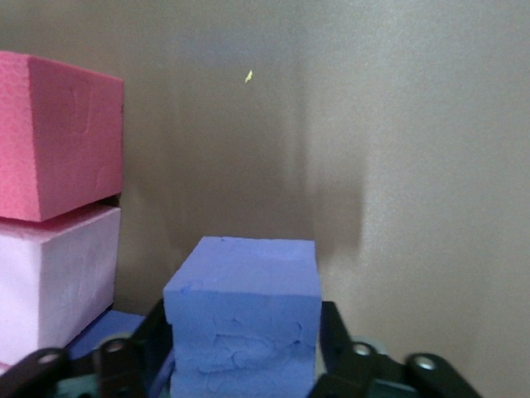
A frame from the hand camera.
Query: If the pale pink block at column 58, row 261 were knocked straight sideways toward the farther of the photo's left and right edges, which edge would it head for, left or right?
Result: right
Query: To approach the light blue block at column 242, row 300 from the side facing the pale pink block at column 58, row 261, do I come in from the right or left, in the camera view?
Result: left
